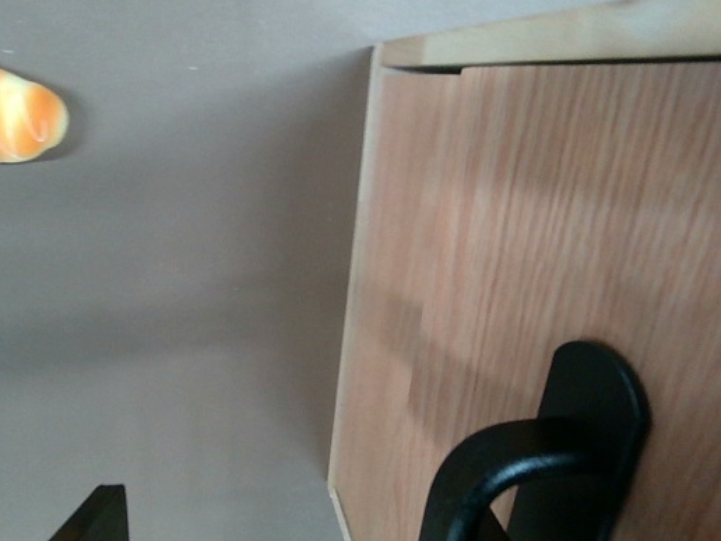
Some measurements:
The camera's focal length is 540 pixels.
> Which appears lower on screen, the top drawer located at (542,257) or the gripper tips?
The gripper tips
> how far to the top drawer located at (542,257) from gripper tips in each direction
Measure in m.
Right: 0.079 m / up: 0.062 m / forward: 0.010 m
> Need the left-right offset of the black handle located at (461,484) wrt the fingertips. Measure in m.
Right: 0.045 m
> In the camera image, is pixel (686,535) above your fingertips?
No
